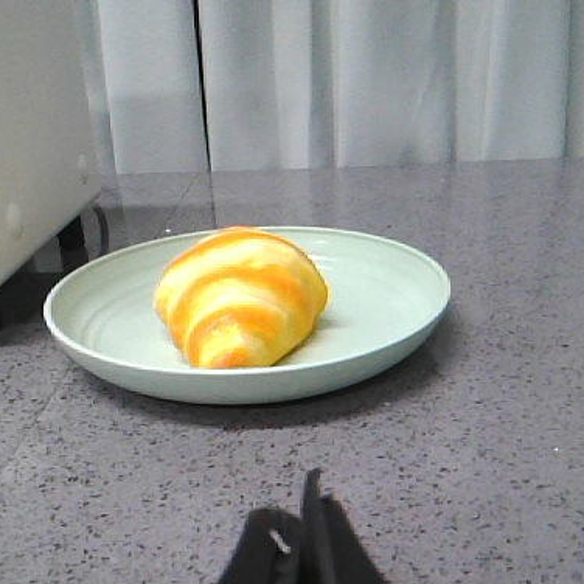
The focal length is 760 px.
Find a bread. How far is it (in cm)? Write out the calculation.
Position in the image: (239, 295)
Endpoints: (176, 346), (306, 253)
Size in the image = sqrt((306 - 176)**2 + (346 - 253)**2) = 160 px
True size ~ 7.7 cm
Distance from the camera = focal length * true size / size in the image = 760 * 7.7 / 160 = 36.6 cm
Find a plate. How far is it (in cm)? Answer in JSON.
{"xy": [390, 312], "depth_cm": 39.3}
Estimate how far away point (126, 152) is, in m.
0.748
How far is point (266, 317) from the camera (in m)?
0.334
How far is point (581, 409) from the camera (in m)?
0.311
